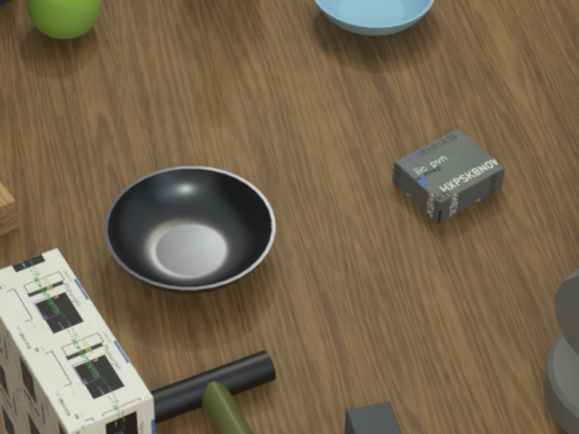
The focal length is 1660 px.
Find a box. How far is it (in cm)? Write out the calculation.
Location: (448, 175)
Edges: (409, 196), (486, 154)
Span in the image = √((486 - 409)² + (196 - 154)²) = 88 px
Real span ≈ 8.3 cm
Depth = focal length · real span / span in the image = 1660 · 8.3 / 88 = 156.6 cm
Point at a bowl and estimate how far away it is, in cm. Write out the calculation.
Location: (189, 229)
Edges: (104, 230), (275, 230)
Span in the image = 275 - 104 = 171 px
Real span ≈ 15.1 cm
Depth = focal length · real span / span in the image = 1660 · 15.1 / 171 = 146.6 cm
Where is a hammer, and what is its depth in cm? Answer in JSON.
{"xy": [215, 392], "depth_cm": 135.1}
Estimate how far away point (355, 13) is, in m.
1.728
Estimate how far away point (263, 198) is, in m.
1.493
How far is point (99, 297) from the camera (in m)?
1.454
